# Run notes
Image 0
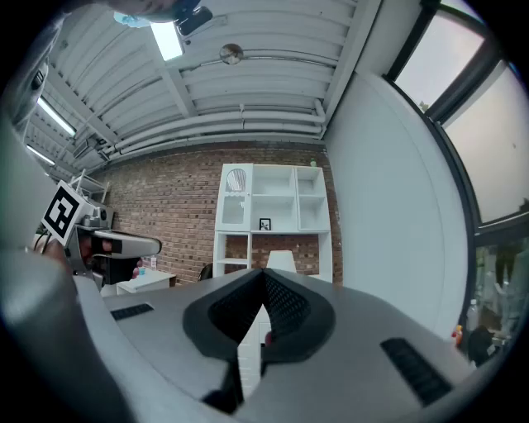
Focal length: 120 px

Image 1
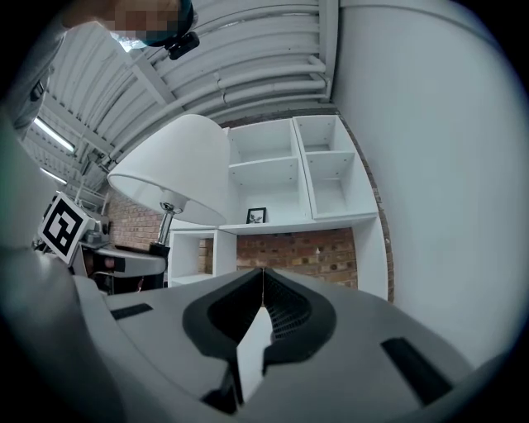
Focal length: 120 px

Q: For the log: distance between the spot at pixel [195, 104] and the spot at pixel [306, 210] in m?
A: 1.64 m
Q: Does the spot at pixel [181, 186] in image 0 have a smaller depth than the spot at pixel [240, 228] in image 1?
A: No
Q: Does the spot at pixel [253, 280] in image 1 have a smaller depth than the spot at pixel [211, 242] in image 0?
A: Yes
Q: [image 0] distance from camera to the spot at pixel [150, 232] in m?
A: 1.29 m
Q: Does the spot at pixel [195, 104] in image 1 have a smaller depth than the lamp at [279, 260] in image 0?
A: No
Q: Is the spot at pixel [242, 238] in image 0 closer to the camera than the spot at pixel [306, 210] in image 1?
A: No
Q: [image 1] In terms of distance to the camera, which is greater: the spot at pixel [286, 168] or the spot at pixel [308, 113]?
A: The spot at pixel [308, 113]
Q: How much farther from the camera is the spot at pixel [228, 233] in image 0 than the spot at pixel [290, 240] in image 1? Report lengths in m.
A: 0.26 m
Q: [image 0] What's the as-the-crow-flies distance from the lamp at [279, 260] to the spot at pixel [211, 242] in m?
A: 0.84 m
